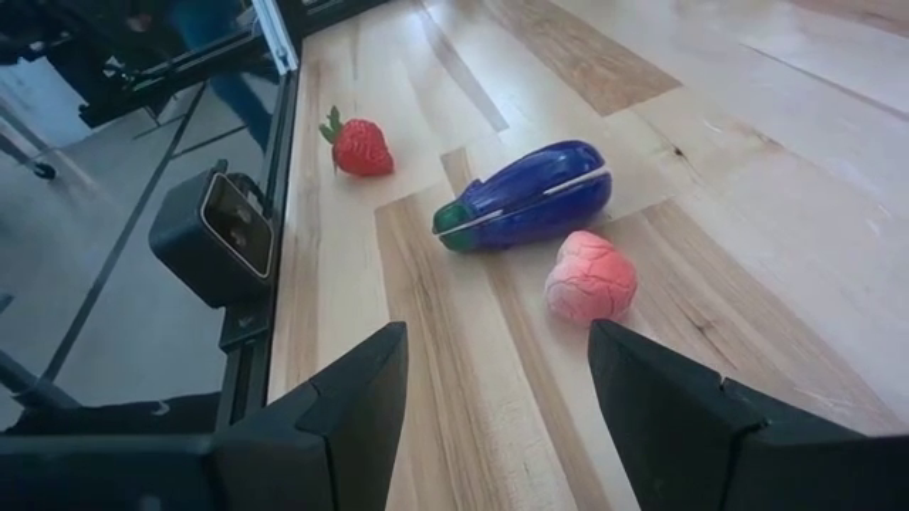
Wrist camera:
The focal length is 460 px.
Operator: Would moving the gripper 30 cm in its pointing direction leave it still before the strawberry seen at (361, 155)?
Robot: no
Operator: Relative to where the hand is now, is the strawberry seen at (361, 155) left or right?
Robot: left
